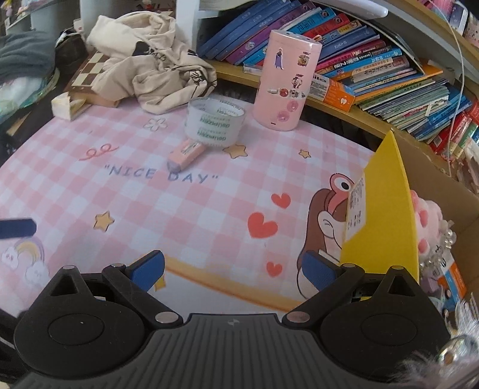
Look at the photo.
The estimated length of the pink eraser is 5.4 centimeters.
